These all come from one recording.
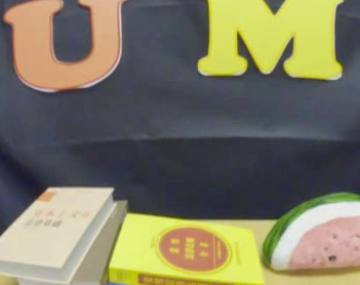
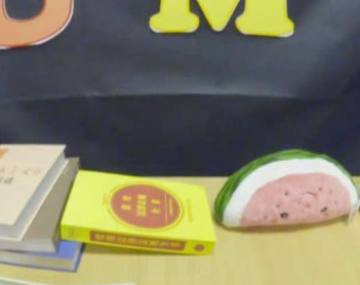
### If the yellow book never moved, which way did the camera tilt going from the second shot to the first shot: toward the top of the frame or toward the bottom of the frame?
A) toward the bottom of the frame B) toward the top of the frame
B)

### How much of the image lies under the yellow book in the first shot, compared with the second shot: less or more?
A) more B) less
B)

